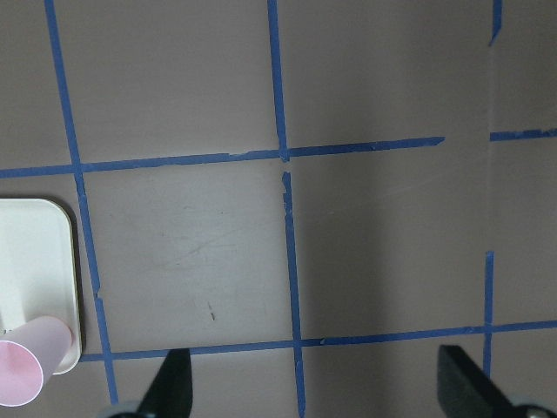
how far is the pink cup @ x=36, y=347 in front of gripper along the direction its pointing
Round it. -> That'd be 25 cm.
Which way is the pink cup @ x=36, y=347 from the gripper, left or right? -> That's left.
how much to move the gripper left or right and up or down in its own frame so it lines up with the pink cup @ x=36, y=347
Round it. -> Move 27 cm to the left and 12 cm down.
